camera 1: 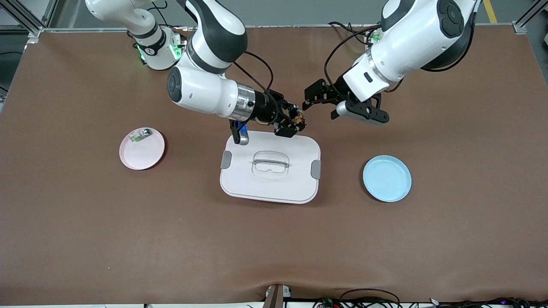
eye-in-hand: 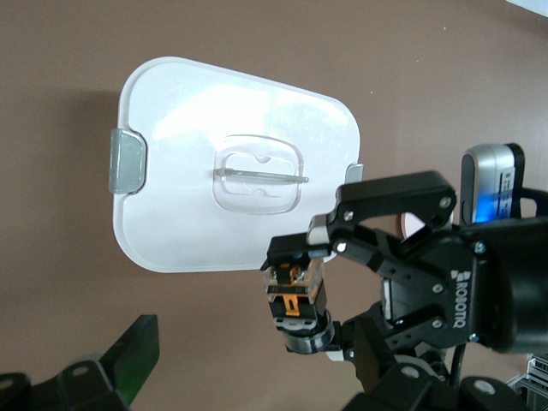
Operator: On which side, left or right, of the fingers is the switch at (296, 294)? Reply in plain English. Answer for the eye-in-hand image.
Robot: The switch at (296, 294) is positioned to the gripper's right.
